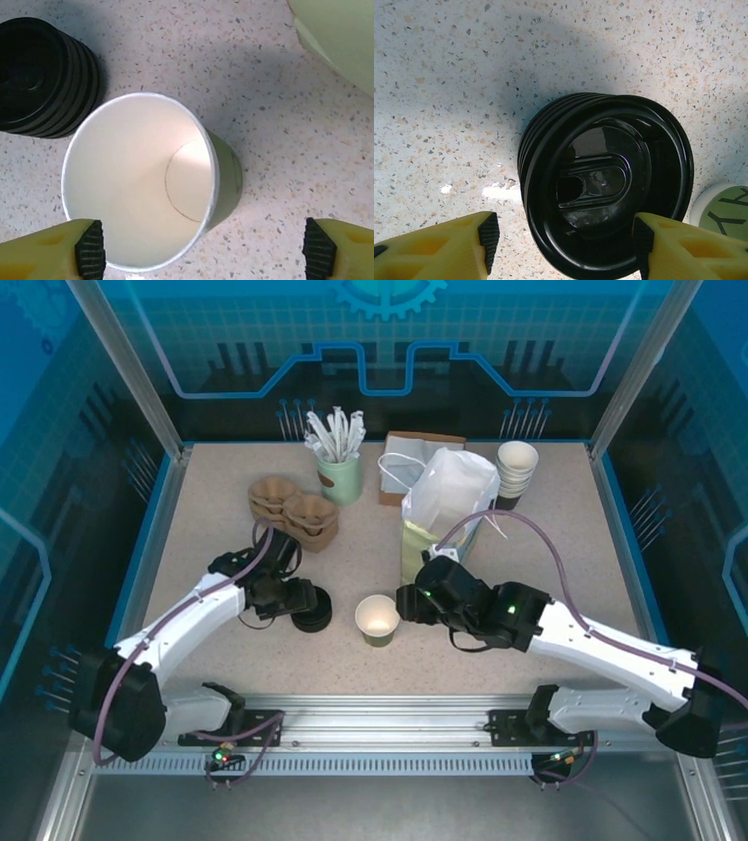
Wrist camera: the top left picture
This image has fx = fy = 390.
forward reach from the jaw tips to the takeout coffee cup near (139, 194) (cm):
14.1
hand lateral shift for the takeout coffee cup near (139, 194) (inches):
1.7 left
